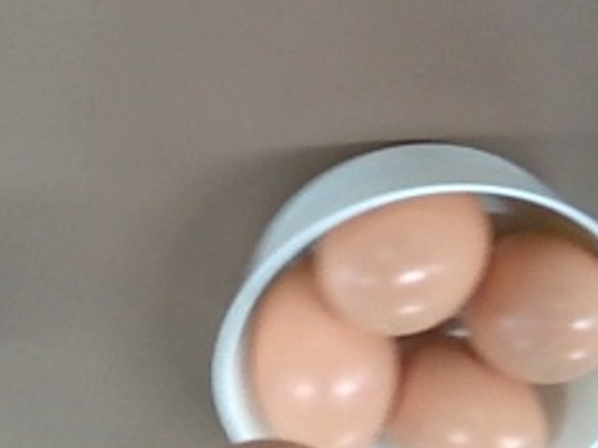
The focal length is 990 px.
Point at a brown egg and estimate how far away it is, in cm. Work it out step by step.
Location: (400, 266)
Edges: (319, 288), (487, 246)
Size in the image = √((487 − 319)² + (288 − 246)²) = 173 px
Physical size ≈ 4.6 cm
Depth = focal length × physical size / size in the image = 990 × 4.6 / 173 = 26.3 cm
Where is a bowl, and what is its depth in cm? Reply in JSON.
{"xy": [596, 400], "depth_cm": 28.2}
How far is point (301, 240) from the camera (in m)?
0.244
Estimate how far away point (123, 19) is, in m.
0.255
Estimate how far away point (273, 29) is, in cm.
25.9
